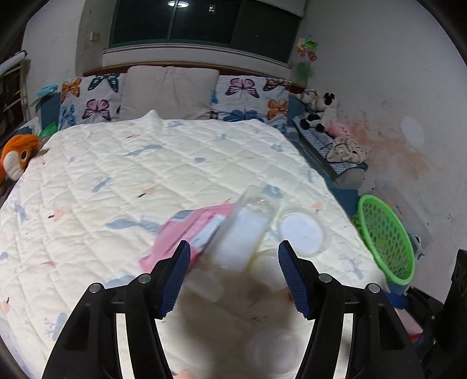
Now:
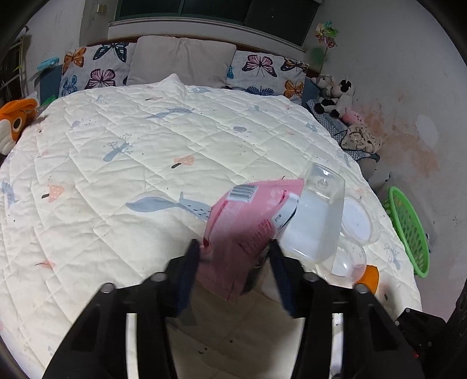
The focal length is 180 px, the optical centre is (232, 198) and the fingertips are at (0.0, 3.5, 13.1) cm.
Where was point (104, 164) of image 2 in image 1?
[92, 195]
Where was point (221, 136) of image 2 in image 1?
[182, 168]
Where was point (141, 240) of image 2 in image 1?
[113, 248]
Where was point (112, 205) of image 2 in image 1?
[96, 225]
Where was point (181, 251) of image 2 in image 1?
[137, 256]
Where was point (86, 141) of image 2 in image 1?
[80, 175]
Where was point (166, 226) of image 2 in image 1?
[129, 239]
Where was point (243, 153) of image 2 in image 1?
[196, 182]
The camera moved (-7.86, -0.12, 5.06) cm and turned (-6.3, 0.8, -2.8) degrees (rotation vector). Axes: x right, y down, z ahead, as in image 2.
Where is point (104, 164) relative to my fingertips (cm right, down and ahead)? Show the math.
In image 1: (92, 195)
Lens distortion: too large to triangulate
Estimated depth ≈ 17.8 cm
Right of the camera ≈ -15.8 cm
Down from the camera ≈ -4.1 cm
From the fingertips = (right, down, depth) − fingertips = (-15.8, -4.1, 17.8) − (0.0, 3.5, 13.1) = (-15.8, -7.6, 4.7) cm
Is that point where the fingertips would close? no
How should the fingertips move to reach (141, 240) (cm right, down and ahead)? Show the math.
In image 1: (113, 248)
Lens distortion: too large to triangulate
Estimated depth ≈ 13.9 cm
Right of the camera ≈ -7.9 cm
Down from the camera ≈ 3.7 cm
From the fingertips = (right, down, depth) − fingertips = (-7.9, 3.7, 13.9) − (0.0, 3.5, 13.1) = (-7.9, 0.2, 0.8) cm
Is that point where the fingertips would close? no
